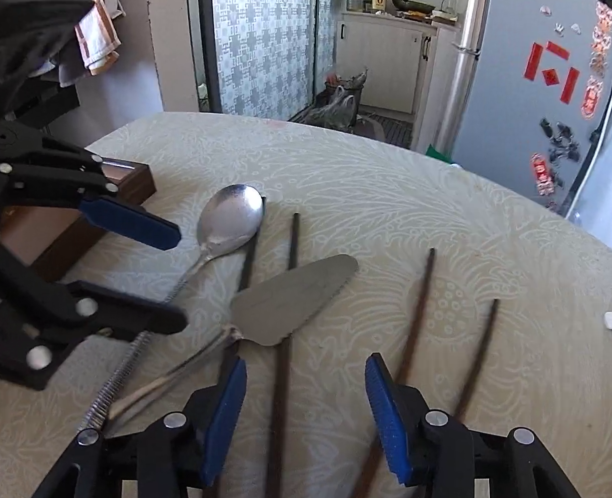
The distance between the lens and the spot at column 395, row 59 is 164.8 centimetres.
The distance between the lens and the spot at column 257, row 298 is 16.3 centimetres.
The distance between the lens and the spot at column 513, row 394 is 12.6 centimetres.
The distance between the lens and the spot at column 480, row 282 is 18.4 centimetres.
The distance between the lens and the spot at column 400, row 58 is 163.3 centimetres.
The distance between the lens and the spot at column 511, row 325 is 15.9 centimetres.
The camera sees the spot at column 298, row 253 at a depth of 19.9 centimetres.
